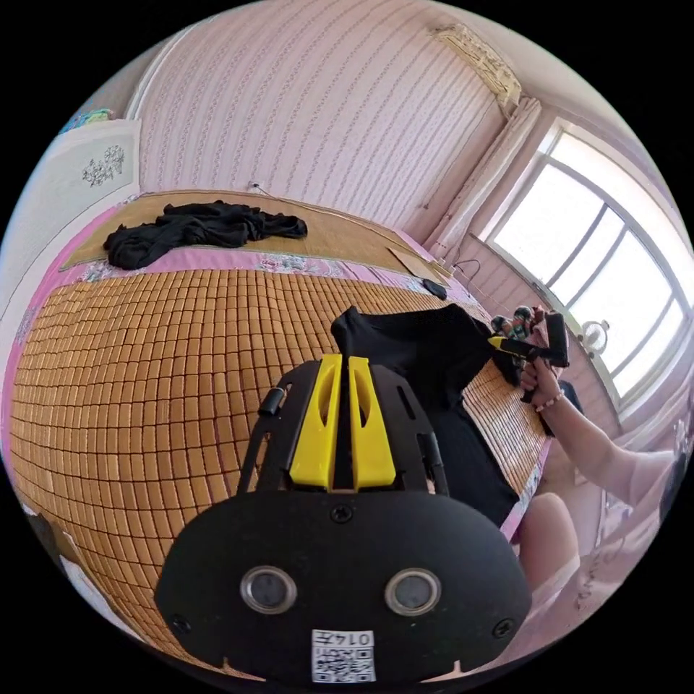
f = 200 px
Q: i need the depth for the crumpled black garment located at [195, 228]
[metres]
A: The distance between the lens and the crumpled black garment located at [195, 228] is 0.40 metres.
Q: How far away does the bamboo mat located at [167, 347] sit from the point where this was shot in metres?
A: Measured from the camera, the bamboo mat located at [167, 347] is 0.25 metres away.
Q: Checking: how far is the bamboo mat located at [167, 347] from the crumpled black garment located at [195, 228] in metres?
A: The actual distance between the bamboo mat located at [167, 347] and the crumpled black garment located at [195, 228] is close to 0.40 metres.
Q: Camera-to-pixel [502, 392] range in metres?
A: The scene depth at pixel [502, 392] is 0.58 metres.
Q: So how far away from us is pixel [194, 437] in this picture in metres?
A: The range from the camera to pixel [194, 437] is 0.20 metres.
